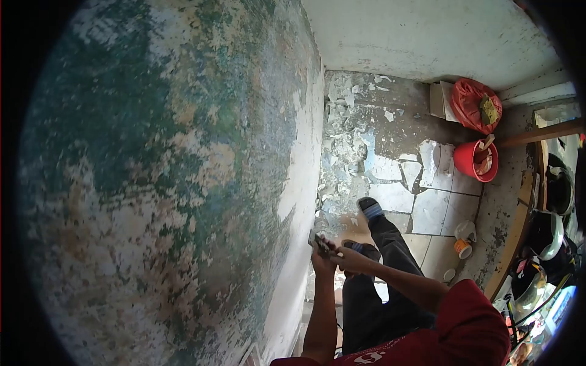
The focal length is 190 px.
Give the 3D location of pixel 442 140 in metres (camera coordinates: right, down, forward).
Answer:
(0.902, -0.315, 0.938)

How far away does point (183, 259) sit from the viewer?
188mm

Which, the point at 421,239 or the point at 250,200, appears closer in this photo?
the point at 250,200

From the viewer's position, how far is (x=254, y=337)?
40.3 centimetres

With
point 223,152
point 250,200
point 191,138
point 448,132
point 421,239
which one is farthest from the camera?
point 421,239

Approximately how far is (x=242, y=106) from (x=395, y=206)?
1073 mm

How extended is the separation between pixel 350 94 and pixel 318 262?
0.947m

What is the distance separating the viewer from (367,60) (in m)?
0.799

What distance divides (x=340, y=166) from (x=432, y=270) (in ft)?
3.434

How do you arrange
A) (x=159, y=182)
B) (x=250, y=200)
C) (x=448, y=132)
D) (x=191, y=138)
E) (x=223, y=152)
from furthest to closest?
(x=448, y=132) → (x=250, y=200) → (x=223, y=152) → (x=191, y=138) → (x=159, y=182)

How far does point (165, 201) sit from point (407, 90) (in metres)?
1.252

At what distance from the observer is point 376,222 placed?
1.022 meters

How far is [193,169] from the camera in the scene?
0.651 feet

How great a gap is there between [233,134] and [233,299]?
30.9 cm

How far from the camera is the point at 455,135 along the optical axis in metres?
0.894

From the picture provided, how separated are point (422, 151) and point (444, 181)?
260mm

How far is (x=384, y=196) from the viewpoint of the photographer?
1082mm

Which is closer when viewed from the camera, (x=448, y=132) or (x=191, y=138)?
(x=191, y=138)

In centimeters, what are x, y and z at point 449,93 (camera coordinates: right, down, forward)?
(81.8, -53.4, 70.4)

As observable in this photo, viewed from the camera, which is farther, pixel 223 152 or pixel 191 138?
pixel 223 152

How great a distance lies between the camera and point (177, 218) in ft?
0.583

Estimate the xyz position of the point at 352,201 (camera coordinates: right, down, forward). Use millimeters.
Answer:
(303, 72, 1136)

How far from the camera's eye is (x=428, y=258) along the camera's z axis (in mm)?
1064
